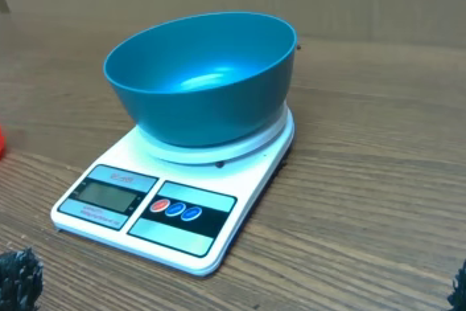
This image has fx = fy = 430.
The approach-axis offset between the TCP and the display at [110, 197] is 217 millimetres.
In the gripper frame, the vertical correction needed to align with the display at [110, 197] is 132 millimetres down.
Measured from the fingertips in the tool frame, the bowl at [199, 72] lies 57 millimetres left, 73 millimetres down and 361 millimetres forward.
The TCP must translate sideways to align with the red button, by 70 millimetres left.
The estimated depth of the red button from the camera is 331 millimetres.
